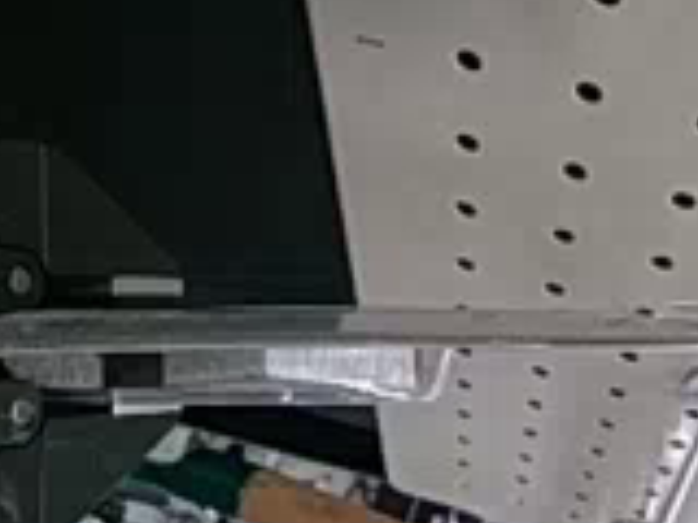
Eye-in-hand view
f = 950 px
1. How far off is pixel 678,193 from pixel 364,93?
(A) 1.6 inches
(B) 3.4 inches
(B)
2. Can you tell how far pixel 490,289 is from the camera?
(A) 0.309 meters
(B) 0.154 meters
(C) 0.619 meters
(A)
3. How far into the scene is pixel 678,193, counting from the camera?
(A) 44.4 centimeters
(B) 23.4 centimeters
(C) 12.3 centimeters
(B)
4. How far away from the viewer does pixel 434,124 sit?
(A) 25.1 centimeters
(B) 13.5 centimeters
(A)
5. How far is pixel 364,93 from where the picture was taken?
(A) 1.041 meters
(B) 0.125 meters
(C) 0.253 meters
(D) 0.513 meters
(C)
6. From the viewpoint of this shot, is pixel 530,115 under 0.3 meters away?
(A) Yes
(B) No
(A)
